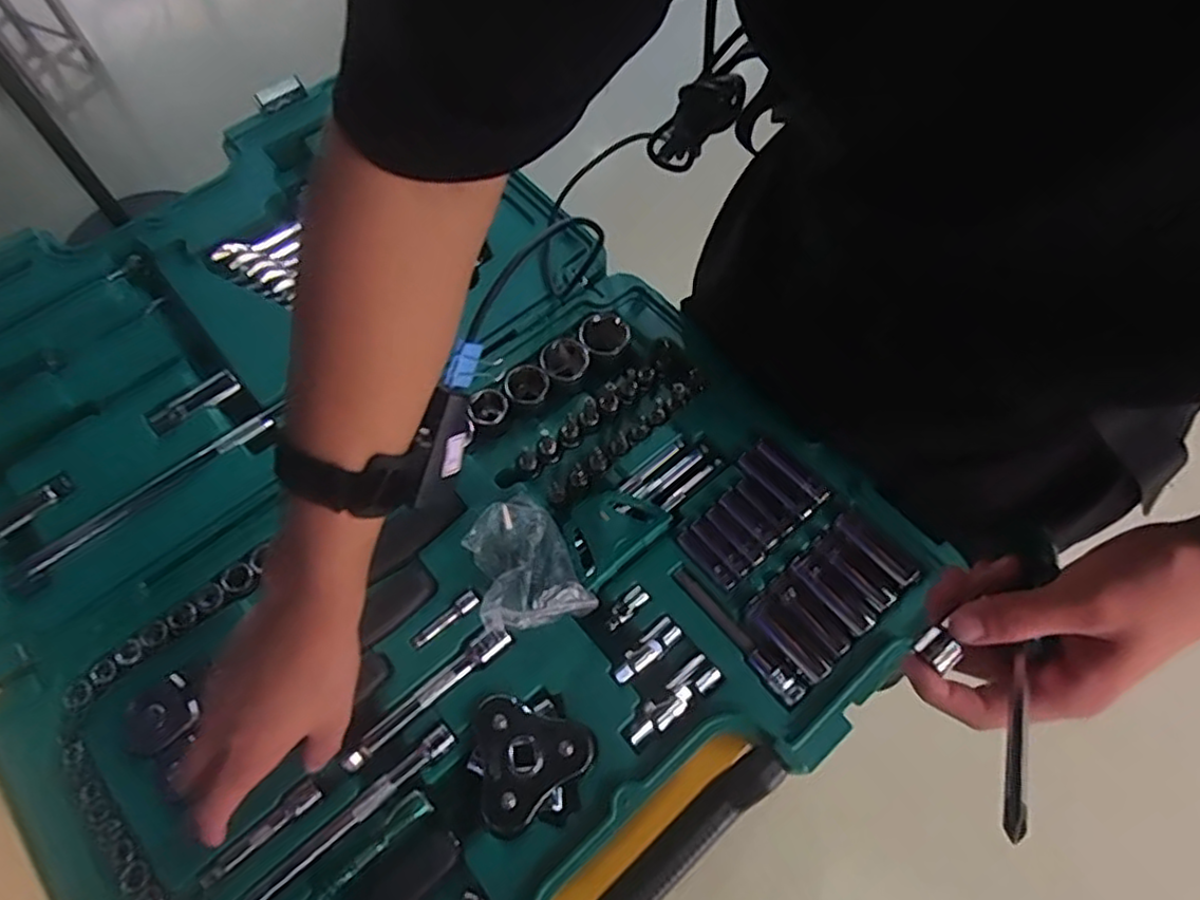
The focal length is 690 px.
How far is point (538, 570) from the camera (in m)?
0.446
